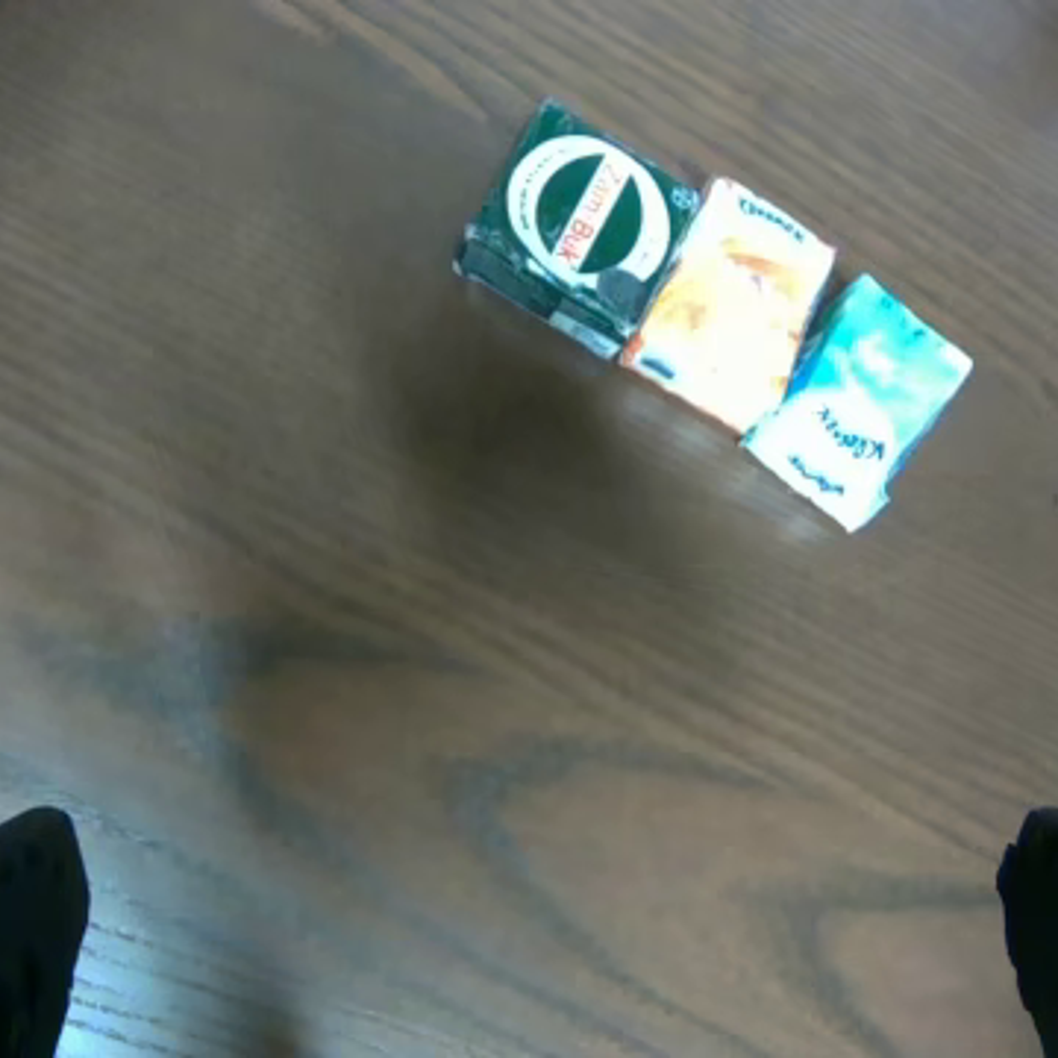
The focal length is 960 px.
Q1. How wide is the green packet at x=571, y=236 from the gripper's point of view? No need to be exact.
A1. 6 centimetres

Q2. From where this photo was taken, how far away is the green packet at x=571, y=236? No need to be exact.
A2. 30 centimetres

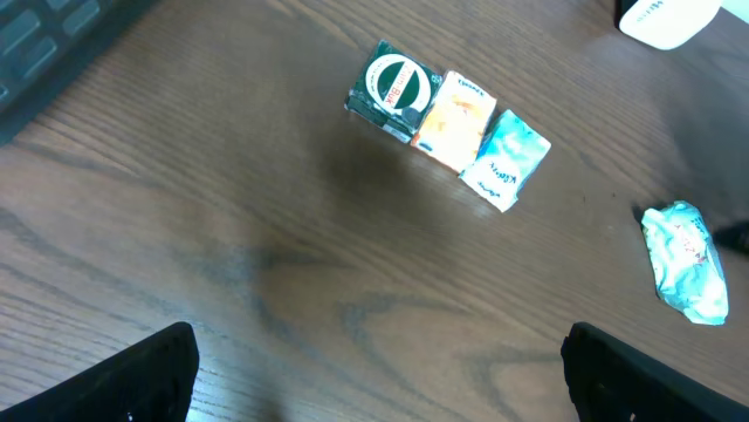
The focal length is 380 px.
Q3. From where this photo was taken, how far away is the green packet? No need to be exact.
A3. 31 centimetres

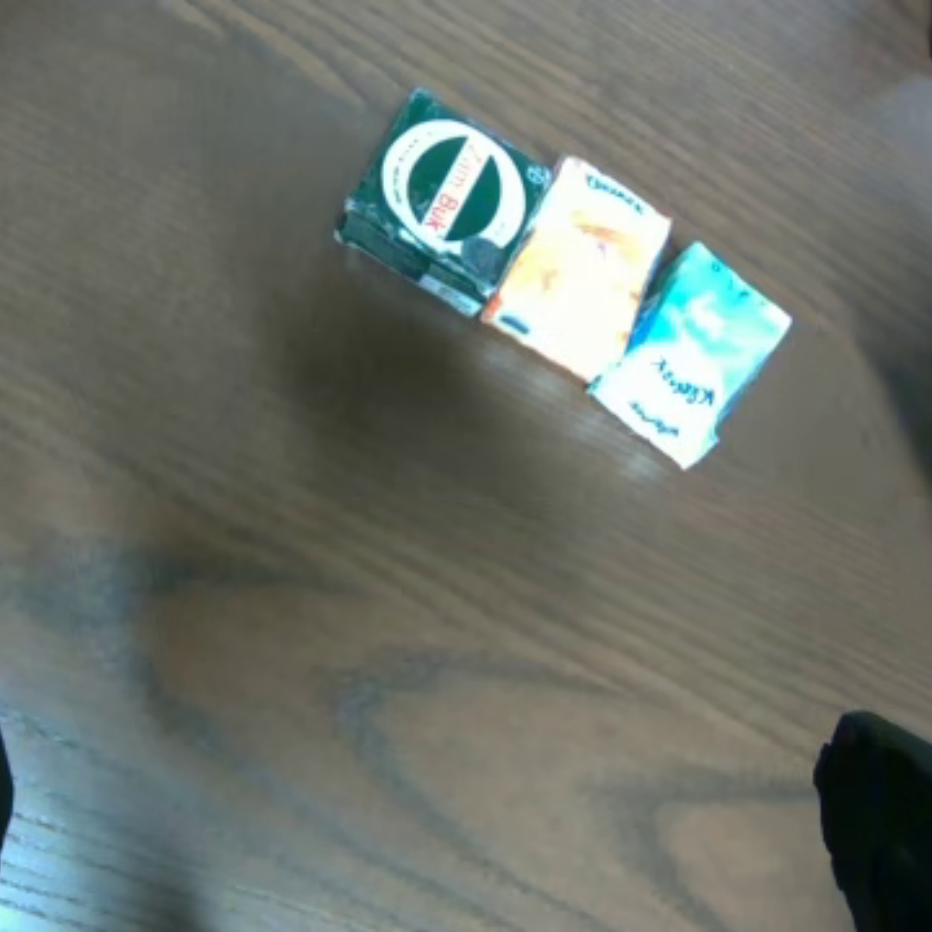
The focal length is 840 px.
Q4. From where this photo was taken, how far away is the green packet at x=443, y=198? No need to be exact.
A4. 31 centimetres

